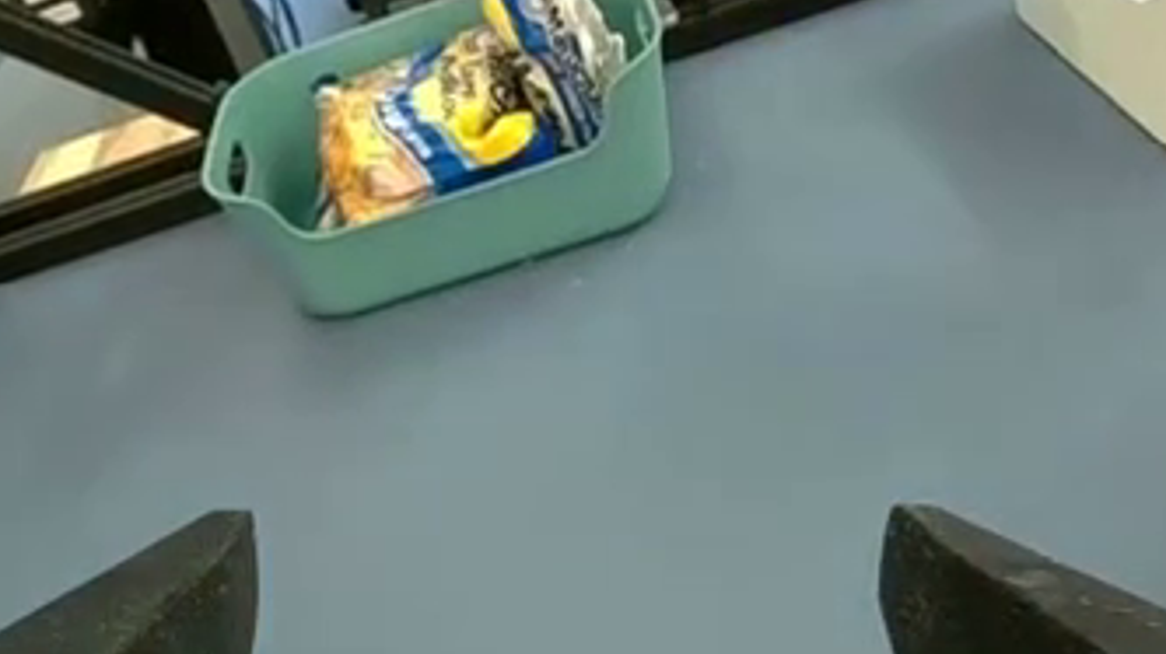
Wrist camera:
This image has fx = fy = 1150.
Q: What is the depth value of the packet at [439, 120]? Tell me briefly.
A: That's 0.484 meters.
Q: Kindly provide the distance between the teal bin at [533, 211] and the packet at [439, 120]. Tell me briefly.
A: Straight line: 0.055 meters.
Q: What distance separates the teal bin from the camera? Tell me briefly.
A: It's about 0.484 meters away.
